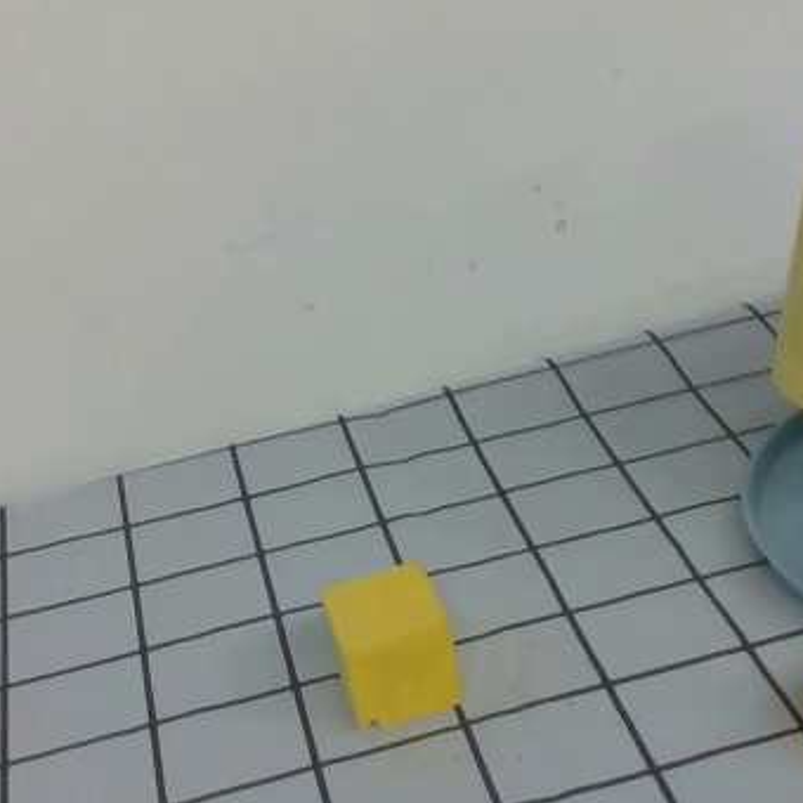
Operator: For my lab report, what is the width of the yellow cube seen at (x=390, y=627) (cm)?
Robot: about 3.5 cm
Operator: distance from camera to the yellow cube seen at (x=390, y=627) (cm)?
Robot: about 45.1 cm
